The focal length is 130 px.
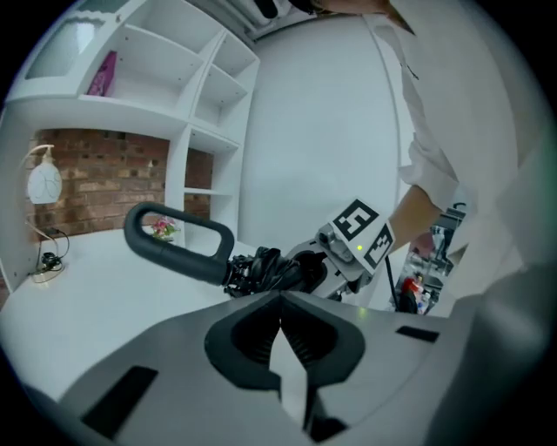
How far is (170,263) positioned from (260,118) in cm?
99.9

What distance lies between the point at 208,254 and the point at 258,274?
1.494 ft

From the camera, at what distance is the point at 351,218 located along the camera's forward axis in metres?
0.164

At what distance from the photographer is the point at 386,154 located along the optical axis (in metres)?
0.445

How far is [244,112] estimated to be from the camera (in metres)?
0.575

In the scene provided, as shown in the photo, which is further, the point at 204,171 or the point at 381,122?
the point at 204,171

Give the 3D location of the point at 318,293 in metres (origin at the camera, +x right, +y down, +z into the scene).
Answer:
(0.054, 0.090, 0.158)

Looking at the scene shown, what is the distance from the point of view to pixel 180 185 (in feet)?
1.378

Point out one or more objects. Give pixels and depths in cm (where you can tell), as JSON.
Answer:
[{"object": "handle", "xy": [170, 247], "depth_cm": 10.2}, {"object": "lamp", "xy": [43, 183]}]

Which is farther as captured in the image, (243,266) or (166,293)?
(166,293)

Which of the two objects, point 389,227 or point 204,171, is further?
point 204,171

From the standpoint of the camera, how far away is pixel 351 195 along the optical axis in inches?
21.89

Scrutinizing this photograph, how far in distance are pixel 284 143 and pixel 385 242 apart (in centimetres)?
74.3

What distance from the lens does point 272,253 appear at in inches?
6.14

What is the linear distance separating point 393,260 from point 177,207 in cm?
87.2

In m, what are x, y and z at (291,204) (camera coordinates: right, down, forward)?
(0.072, -0.114, 0.719)

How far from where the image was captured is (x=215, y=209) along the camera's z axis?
77.5cm

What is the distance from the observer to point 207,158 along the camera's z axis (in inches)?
29.87
